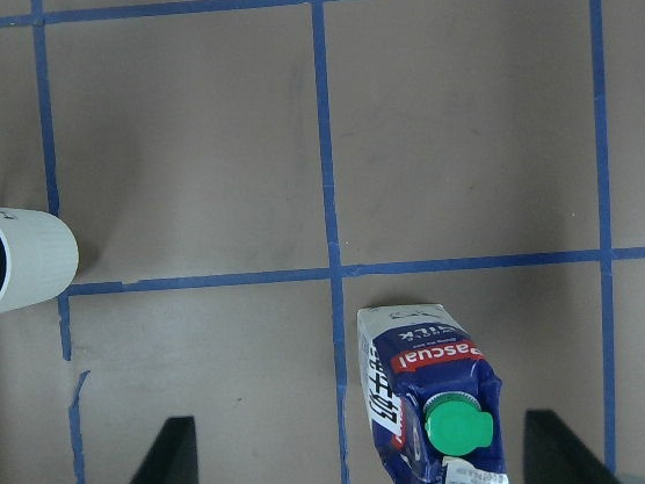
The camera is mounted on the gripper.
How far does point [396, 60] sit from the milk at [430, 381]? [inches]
11.0 inches
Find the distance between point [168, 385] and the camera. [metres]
0.488 metres
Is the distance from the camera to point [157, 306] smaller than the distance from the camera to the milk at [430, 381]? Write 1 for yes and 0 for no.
0
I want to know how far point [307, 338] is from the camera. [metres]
0.483 metres
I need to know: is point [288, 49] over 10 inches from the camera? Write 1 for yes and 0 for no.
1
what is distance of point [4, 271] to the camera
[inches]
17.9 inches
